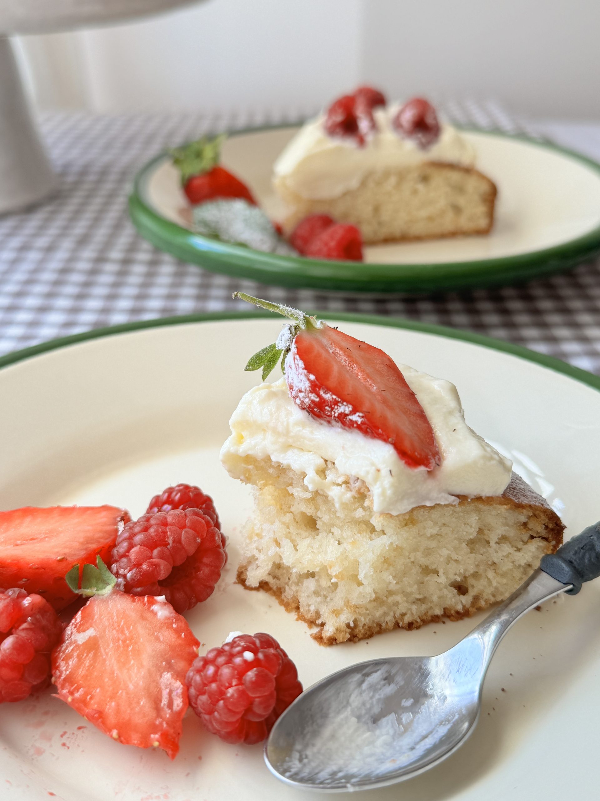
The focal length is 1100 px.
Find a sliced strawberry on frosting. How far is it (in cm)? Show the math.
Pixel: (349, 385)
Edge pixels: (233, 295), (440, 457)
Size in the image = √((440 - 233)² + (457 - 295)²) = 263 px
Actual size ≈ 5.1 cm
Depth = focal length × actual size / size in the image = 1100 × 5.1 / 263 = 21.3 cm
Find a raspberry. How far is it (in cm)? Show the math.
Pixel: (170, 557)
Edge pixels: (111, 558), (224, 555)
Size in the image = √((224 - 111)² + (558 - 555)²) = 113 px
Actual size ≈ 2.2 cm
Depth = focal length × actual size / size in the image = 1100 × 2.2 / 113 = 21.4 cm
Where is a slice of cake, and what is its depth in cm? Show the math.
Pixel: (374, 492)
Edge pixels: (242, 295), (497, 601)
Size in the image = √((497 - 242)² + (601 - 295)²) = 398 px
Actual size ≈ 7.9 cm
Depth = focal length × actual size / size in the image = 1100 × 7.9 / 398 = 21.8 cm
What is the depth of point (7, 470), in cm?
24.2
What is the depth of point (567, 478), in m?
0.236
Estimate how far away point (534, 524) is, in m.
0.217
